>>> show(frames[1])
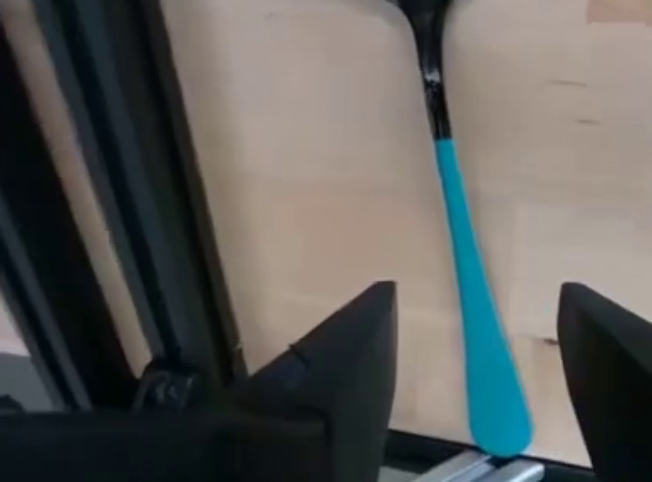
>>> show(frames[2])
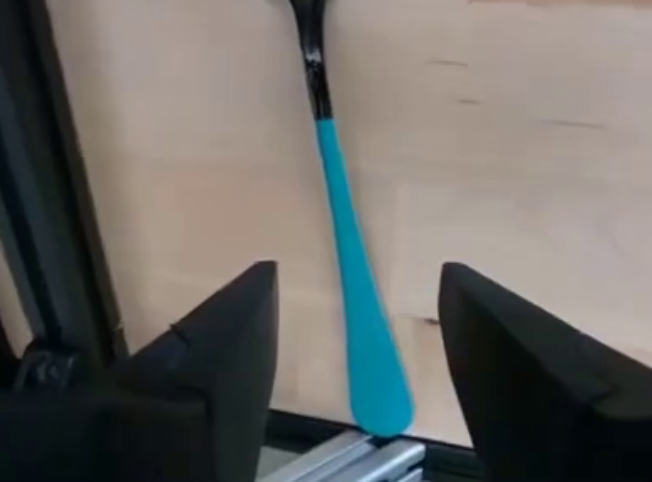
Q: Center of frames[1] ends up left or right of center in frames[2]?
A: Left.
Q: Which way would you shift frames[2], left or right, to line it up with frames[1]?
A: Right.
